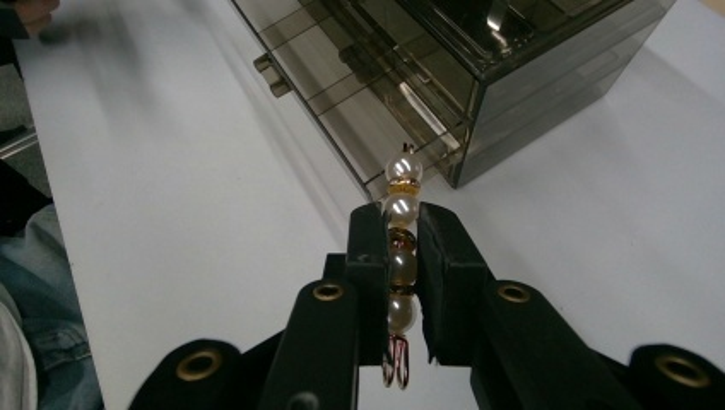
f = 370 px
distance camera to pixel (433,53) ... 181 mm
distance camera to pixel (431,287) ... 80 mm
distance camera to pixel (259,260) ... 245 mm
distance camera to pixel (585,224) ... 229 mm
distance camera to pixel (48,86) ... 332 mm
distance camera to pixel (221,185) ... 270 mm
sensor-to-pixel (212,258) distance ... 249 mm
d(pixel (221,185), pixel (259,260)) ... 67 mm
